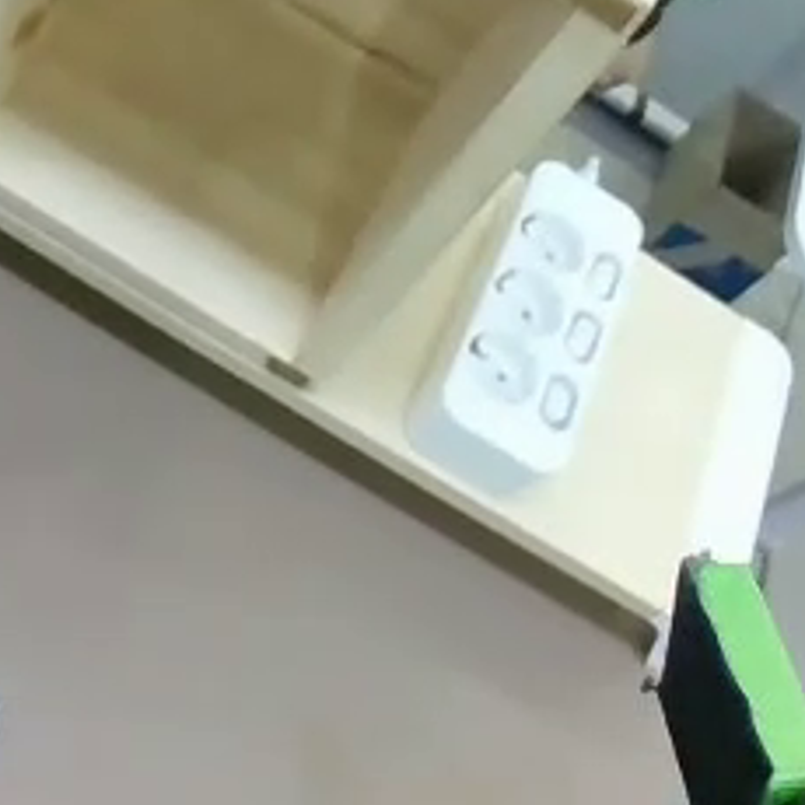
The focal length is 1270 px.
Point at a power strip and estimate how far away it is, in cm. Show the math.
Pixel: (547, 341)
Edges: (472, 301), (600, 366)
Apparent size = √((600 - 472)² + (366 - 301)²) = 144 px
Physical size ≈ 7.2 cm
Distance = focal length × physical size / apparent size = 1270 × 7.2 / 144 = 63.5 cm
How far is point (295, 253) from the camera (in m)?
0.604
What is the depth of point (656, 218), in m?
2.154
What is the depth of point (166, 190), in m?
0.594
